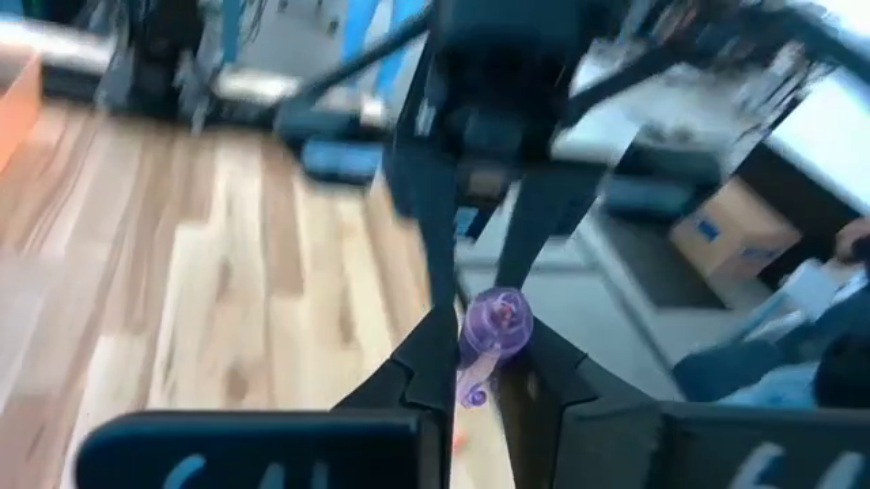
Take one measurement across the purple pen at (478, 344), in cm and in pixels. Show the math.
Actual size ≈ 1.1 cm
Opposite edges: (460, 339), (512, 354)
Size in pixels = √((512 - 460)² + (354 - 339)²) = 54 px
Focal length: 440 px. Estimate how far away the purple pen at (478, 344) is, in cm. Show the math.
Distance from the camera = focal length × actual size / size in pixels = 440 × 1.1 / 54 = 9.0 cm
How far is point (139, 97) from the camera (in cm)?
58.2
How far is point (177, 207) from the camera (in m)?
0.503
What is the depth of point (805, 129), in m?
2.666
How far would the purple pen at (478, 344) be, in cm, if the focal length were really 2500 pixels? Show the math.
Distance from the camera = focal length × actual size / size in pixels = 2500 × 1.1 / 54 = 50.9 cm
